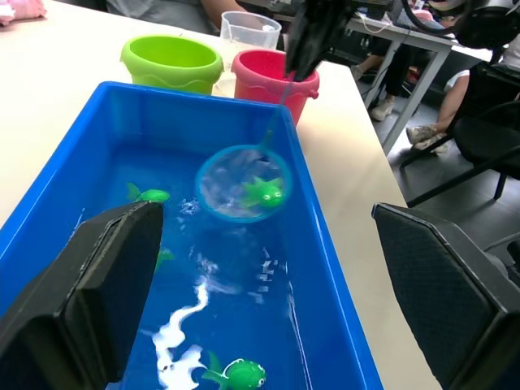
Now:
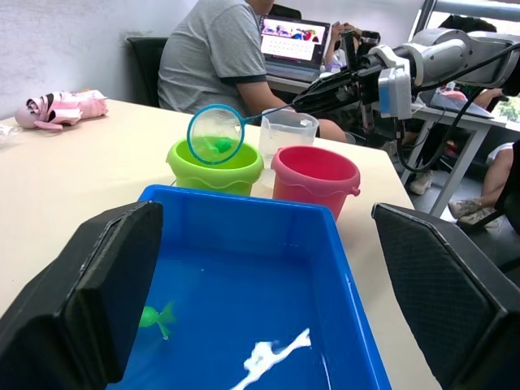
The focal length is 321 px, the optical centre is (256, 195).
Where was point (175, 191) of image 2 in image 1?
[131, 88]
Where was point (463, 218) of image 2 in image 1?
[418, 145]
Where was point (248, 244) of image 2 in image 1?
[209, 145]
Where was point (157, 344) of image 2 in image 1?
hidden
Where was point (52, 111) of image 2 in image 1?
out of view
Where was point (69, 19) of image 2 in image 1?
out of view
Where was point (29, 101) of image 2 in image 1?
out of view
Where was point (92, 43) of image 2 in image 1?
out of view
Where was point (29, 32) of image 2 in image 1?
out of view
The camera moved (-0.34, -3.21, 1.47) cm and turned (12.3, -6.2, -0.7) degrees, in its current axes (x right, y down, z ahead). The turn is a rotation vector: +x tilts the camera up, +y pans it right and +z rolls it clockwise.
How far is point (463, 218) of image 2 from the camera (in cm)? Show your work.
Same point in image 1: (418, 145)
Lens distortion: small
Corrected for the turn = (418, 145) rotated by (-12.3, 6.2, 0.7) degrees = (463, 216)
Disparity in y = 216 - 218 = -2 px, too small to triangulate
Depth ~ 172.2 cm
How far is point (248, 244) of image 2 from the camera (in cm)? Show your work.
Same point in image 1: (209, 145)
Lens distortion: small
Corrected for the turn = (209, 145) rotated by (-12.3, 6.2, 0.7) degrees = (245, 214)
Disparity in y = 214 - 244 = -30 px
Pixels from centre = 214 - 195 = 19 px
Depth = (focal length * move down - pixels from centre * move ahead) / disparity = (321 * (-3.21) - 19 * 1.47) / (-30) = (-1030.41 - 27.93) / (-30) = -1058.34 / (-30) = 35.3 cm
